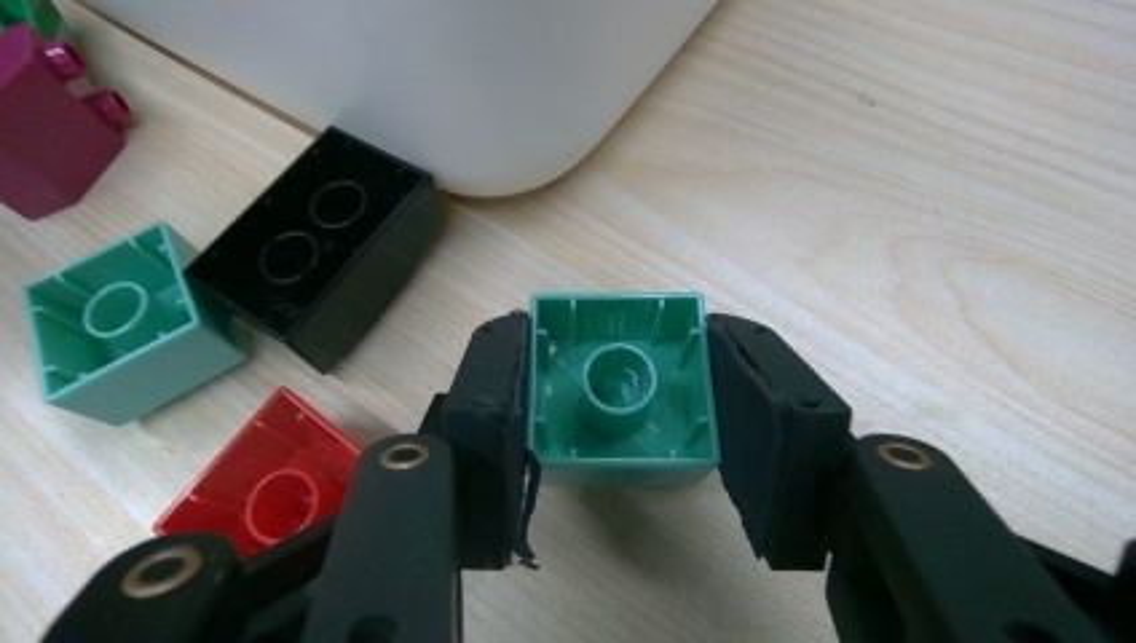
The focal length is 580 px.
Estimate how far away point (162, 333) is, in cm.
11.6
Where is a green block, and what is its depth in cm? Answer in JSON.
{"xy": [620, 387], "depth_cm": 10.2}
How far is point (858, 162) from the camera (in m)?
0.153
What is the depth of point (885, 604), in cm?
6.3
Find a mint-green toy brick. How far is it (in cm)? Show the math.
Pixel: (135, 341)
Edges: (90, 258), (160, 406)
Size in pixels = sqrt((160 - 90)^2 + (406 - 258)^2) = 164 px
Physical size: about 3.6 cm
Distance from the camera = focal length * physical size / size in pixels = 580 * 3.6 / 164 = 12.7 cm
